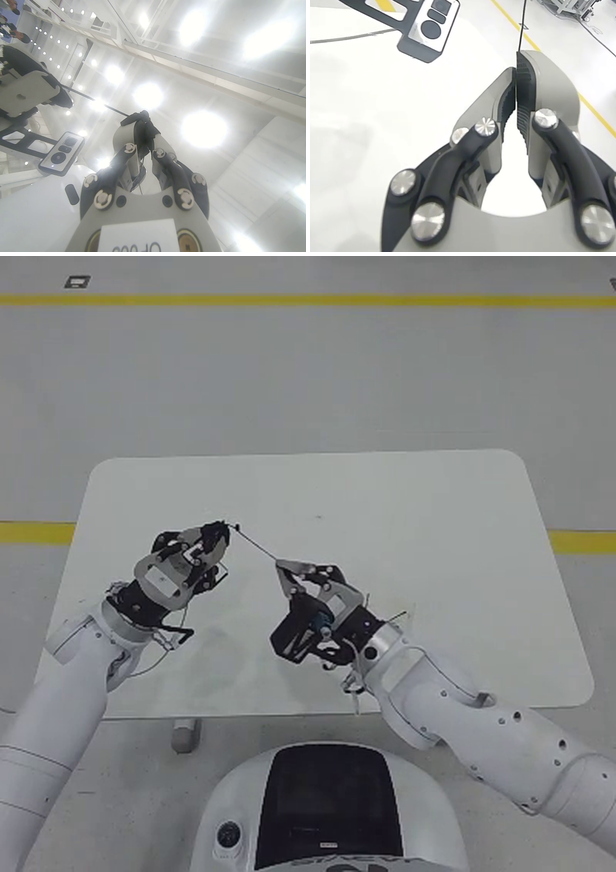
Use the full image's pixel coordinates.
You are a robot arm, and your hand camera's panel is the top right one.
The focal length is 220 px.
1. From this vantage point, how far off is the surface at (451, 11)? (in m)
0.204 m
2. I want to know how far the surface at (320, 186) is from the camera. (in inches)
14.1 in
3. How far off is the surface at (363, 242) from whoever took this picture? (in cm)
34.8 cm
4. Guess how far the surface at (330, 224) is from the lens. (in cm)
34.5 cm
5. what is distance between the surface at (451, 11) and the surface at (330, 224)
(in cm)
29.1 cm
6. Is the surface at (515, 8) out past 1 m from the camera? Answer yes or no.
yes
